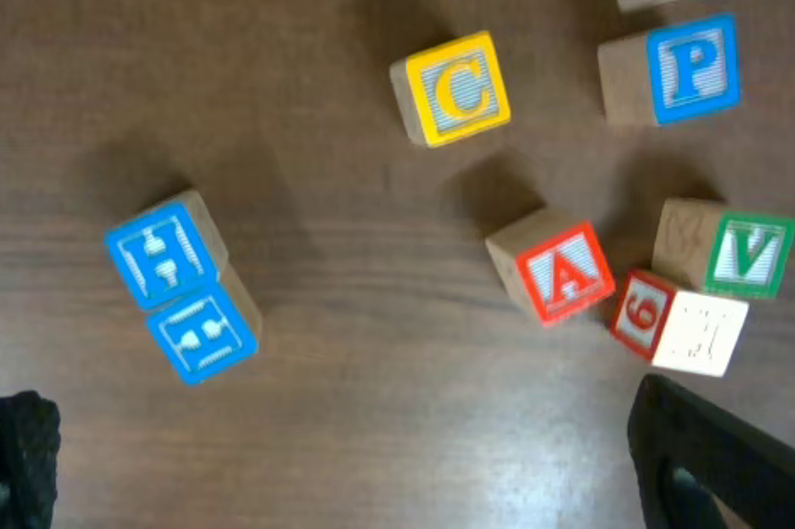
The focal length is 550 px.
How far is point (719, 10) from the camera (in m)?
0.210
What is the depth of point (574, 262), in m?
0.196
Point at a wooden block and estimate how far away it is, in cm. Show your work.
Location: (547, 252)
Edge pixels: (527, 216), (576, 313)
Size in pixels = √((576 - 527)² + (313 - 216)²) = 109 px
Actual size ≈ 4.1 cm
Depth = focal length · actual size / size in pixels = 550 · 4.1 / 109 = 20.7 cm
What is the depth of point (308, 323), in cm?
22.7
